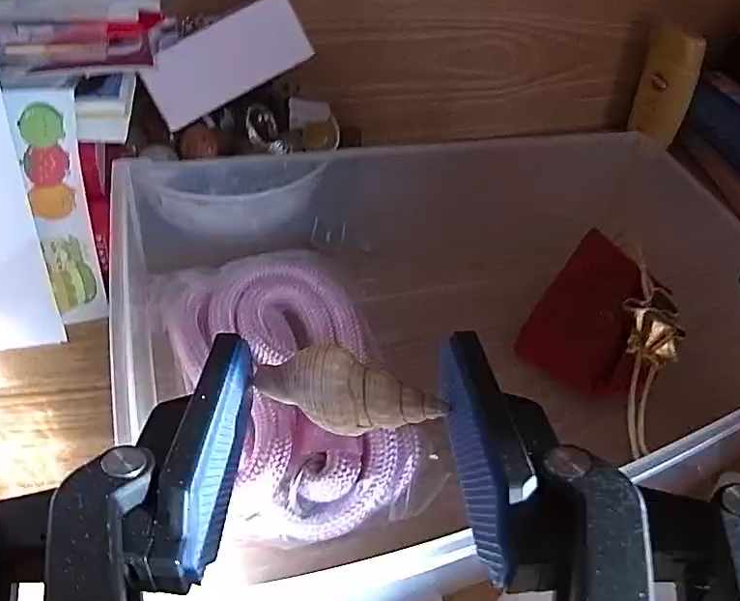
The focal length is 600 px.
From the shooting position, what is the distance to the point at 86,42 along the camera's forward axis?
0.17 m

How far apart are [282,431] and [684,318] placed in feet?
0.67

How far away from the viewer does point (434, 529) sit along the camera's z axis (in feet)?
0.67

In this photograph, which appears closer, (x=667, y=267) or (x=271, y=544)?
(x=271, y=544)

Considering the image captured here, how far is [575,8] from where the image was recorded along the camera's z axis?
0.35 m

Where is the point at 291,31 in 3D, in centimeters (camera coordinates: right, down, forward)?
(-3.4, -11.4, 23.4)

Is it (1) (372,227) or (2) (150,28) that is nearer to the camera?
(2) (150,28)

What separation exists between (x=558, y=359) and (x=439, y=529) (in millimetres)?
93

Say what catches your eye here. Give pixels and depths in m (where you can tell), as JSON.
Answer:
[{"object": "tan spiral seashell", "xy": [349, 389], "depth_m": 0.125}, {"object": "red pouch", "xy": [586, 314], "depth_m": 0.255}, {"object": "clear plastic bin", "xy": [553, 175]}, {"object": "pink coiled rope", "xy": [286, 319]}]

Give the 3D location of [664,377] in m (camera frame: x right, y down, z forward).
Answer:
(0.141, 0.041, 0.261)

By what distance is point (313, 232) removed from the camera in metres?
0.27

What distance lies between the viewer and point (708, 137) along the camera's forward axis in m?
0.38

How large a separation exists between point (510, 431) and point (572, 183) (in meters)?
0.22

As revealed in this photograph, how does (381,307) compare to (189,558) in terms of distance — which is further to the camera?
(381,307)

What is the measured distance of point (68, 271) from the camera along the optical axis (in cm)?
22.7

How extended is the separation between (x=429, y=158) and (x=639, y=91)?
0.26 metres

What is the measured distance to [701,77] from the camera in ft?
1.26

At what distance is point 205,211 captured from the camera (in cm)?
24.1
